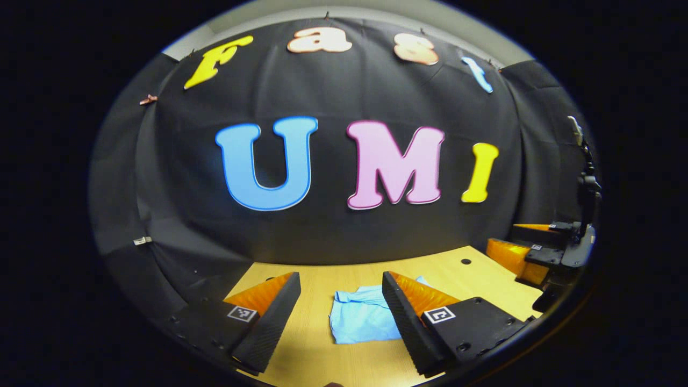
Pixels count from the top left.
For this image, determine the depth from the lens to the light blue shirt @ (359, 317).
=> 399mm
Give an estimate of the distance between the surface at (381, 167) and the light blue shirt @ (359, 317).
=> 532mm
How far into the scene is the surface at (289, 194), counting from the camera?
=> 518mm
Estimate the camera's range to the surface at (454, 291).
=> 450mm
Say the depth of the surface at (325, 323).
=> 369mm
